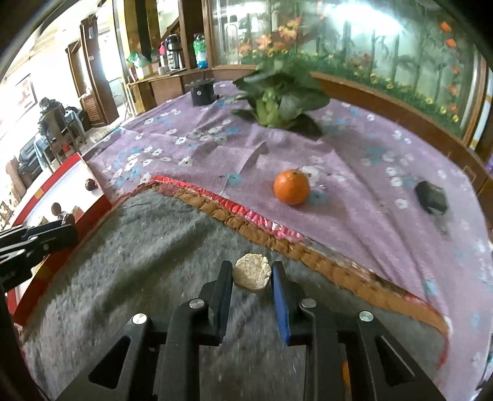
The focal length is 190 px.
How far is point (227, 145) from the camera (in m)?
0.261
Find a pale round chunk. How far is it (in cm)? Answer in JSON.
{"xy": [251, 270], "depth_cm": 11.4}
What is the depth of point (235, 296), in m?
0.132
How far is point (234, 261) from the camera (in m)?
0.147
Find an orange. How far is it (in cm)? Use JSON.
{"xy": [291, 187], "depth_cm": 16.7}
